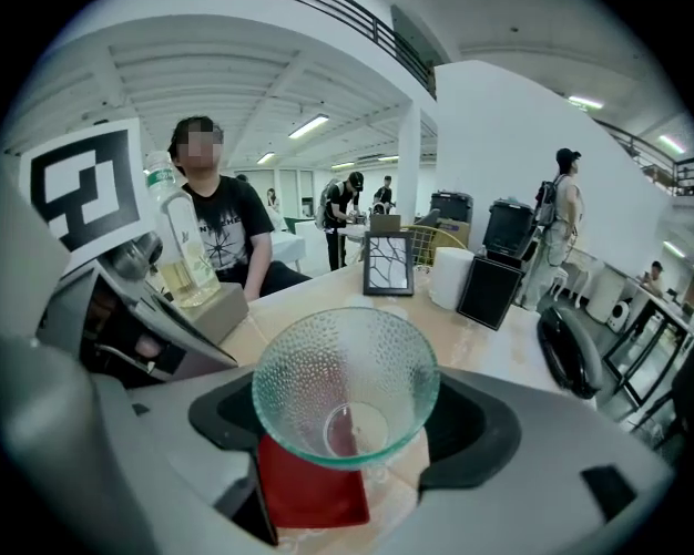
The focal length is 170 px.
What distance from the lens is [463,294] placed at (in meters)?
0.27

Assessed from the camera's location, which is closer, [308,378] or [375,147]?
[308,378]

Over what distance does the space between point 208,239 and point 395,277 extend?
0.68 metres

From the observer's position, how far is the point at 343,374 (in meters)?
0.11

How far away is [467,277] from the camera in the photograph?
10.39 inches

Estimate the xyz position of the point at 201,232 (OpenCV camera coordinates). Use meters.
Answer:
(-0.558, -0.176, 0.515)

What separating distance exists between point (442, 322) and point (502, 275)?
0.13 meters

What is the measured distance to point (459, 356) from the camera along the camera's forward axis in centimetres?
19.9

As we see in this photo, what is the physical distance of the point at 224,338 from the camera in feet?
0.78

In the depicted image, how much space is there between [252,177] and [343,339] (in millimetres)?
5561

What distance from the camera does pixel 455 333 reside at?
0.782ft

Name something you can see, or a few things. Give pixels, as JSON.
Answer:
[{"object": "clear dimpled glass cup", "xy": [345, 387]}]

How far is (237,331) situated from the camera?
10.02 inches

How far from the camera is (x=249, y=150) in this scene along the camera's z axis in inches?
126.36

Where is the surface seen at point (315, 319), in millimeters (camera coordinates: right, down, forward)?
(-20, 27, 103)

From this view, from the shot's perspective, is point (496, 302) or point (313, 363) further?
point (496, 302)

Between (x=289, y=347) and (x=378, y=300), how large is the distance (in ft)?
0.86
